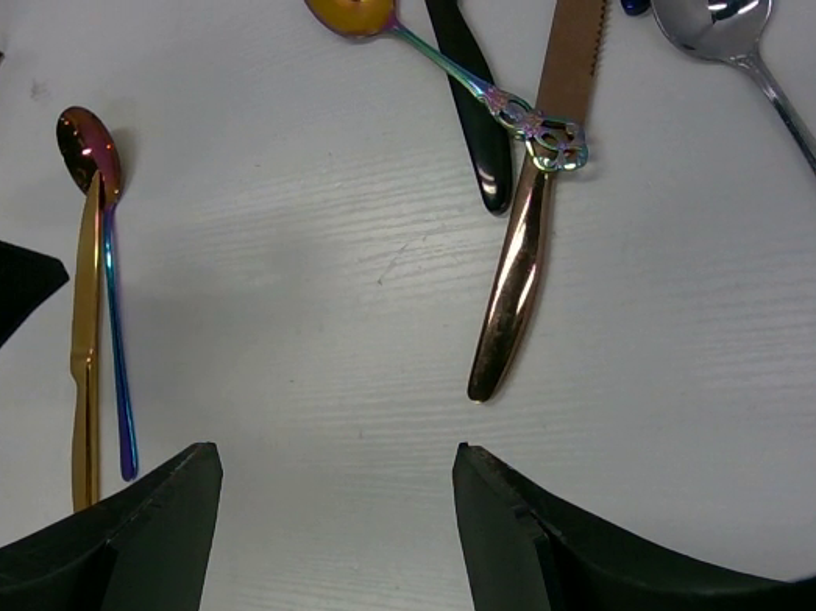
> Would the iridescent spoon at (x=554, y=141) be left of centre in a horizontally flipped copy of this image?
yes
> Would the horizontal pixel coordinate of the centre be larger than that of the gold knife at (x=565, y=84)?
no
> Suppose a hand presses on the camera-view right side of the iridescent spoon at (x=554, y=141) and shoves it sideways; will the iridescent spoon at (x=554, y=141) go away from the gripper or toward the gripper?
toward the gripper
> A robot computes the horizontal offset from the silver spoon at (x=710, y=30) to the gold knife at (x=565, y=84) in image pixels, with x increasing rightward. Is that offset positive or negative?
negative
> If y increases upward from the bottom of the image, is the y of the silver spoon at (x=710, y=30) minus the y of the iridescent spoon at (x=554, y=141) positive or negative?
positive
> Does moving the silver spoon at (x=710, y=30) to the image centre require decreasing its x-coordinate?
yes
